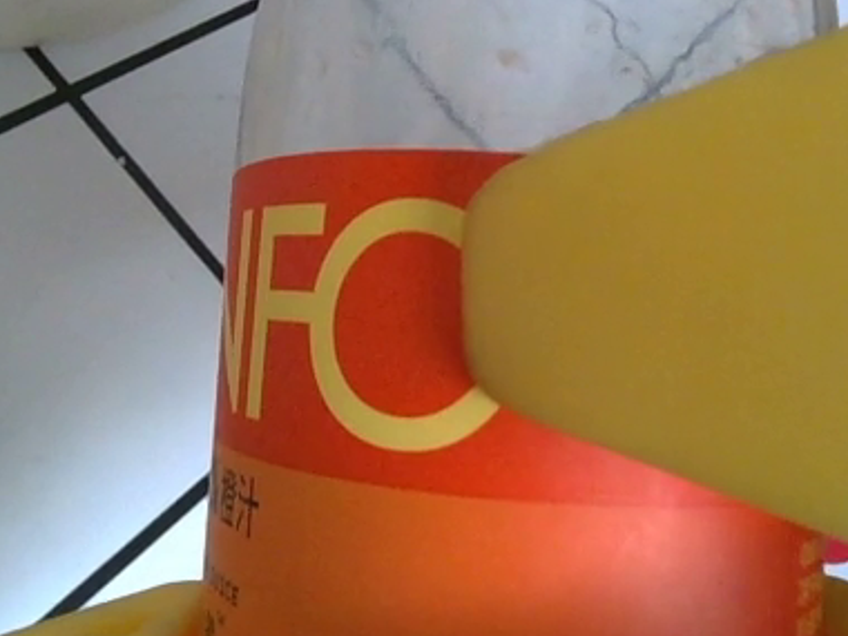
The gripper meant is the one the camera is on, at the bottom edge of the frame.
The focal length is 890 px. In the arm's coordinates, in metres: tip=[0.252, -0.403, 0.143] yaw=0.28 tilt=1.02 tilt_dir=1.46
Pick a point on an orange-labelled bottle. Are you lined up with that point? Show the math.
Orange-labelled bottle: pixel (485, 623)
Going straight down, the gripper lands at: (491, 625)
Gap right in the picture: about -0.019 m
Gap up in the picture: about -0.003 m
Picture right, in the arm's axes = (cos(yaw), sin(yaw)) = (cos(0.28), sin(0.28)) = (0.961, 0.276)
Picture up, in the arm's axes = (-sin(yaw), cos(yaw)) = (-0.276, 0.961)
Move = gap right * picture right + gap up * picture up = -0.019 * (0.961, 0.276) + (-0.003) * (-0.276, 0.961) = (-0.017, -0.008) m
Target = tip + move = (0.252, -0.403) + (-0.017, -0.008) = (0.235, -0.411) m
Distance to move = sqrt((-0.017)^2 + (-0.008)^2) = 0.019 m
Lined up (within 0.02 m)? 0.019 < 0.02, so yes
